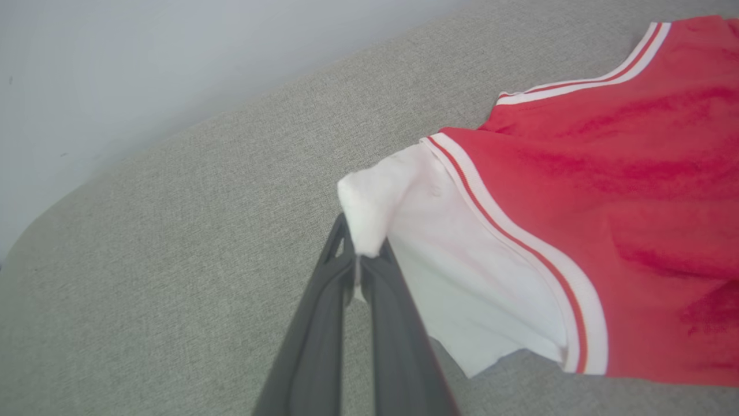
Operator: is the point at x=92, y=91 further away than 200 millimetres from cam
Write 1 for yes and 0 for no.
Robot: 1
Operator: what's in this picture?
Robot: a dark gripper is holding the edge of a red and white piece of clothing on a grey fabric surface.
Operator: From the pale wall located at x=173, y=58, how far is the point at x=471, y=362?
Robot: Approx. 433 millimetres.
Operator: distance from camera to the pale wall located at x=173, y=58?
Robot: Approx. 337 millimetres.
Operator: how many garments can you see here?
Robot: there is one garment in view.
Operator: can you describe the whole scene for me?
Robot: a red garment with white striped trim lies on a grey woven fabric surface, with part of its white side showing. a dark gripper reaches in from the bottom and pinches a bit of the white fabric. a plain pale area that looks like a wall fills the upper left.
